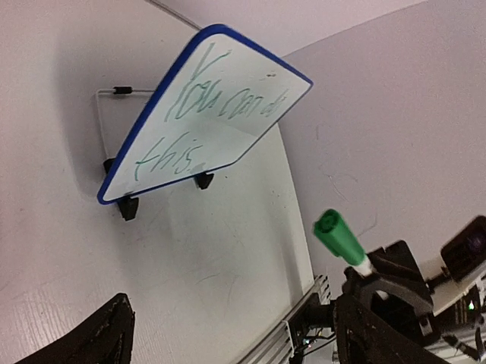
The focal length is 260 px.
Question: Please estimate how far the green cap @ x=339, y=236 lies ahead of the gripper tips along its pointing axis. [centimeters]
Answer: About 1.5 cm.

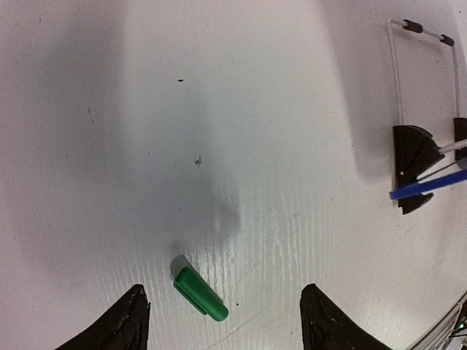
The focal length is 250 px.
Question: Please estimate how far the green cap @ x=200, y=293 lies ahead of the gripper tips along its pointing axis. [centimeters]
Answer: About 2.2 cm.

